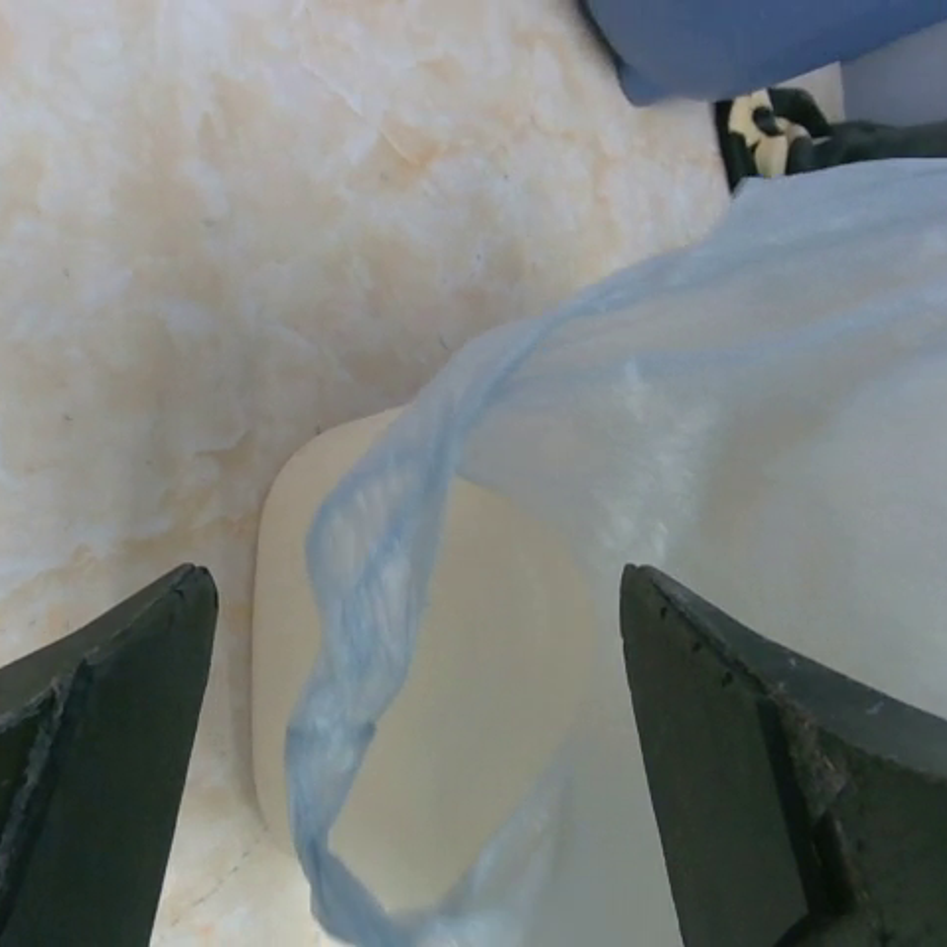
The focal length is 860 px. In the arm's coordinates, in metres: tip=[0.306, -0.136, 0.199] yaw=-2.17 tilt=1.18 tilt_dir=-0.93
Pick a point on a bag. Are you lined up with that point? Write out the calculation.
Bag: pixel (354, 671)
Spot straight below the gripper: (75, 609)
Error right in the image: about 0.030 m
Error up in the image: about -0.018 m
Image right, in the arm's axes = (cos(yaw), sin(yaw)) = (cos(-2.17), sin(-2.17)) = (-0.564, -0.826)
Image up, in the arm's axes = (-sin(yaw), cos(yaw)) = (0.826, -0.564)
Move = error right * image right + error up * image up = 0.030 * (-0.564, -0.826) + (-0.018) * (0.826, -0.564) = (-0.032, -0.015) m
Target = tip + move = (0.306, -0.136) + (-0.032, -0.015) = (0.274, -0.151) m
Distance to move = sqrt((-0.032)^2 + (-0.015)^2) = 0.035 m
Lined up (within 0.02 m)? 0.035 >= 0.02, so no
